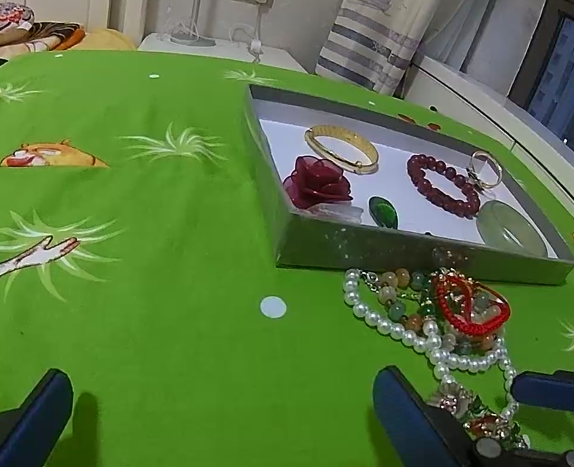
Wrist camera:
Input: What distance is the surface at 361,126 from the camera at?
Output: It's roughly 12.8 inches from the lens.
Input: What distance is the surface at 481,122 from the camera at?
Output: It's roughly 26.5 inches from the lens.
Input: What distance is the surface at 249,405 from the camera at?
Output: It's roughly 4.9 inches from the lens.
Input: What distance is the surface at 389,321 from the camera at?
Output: It's roughly 6.7 inches from the lens.
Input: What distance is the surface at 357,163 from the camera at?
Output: It's roughly 11.2 inches from the lens.
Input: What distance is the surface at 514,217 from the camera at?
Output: It's roughly 11.7 inches from the lens.
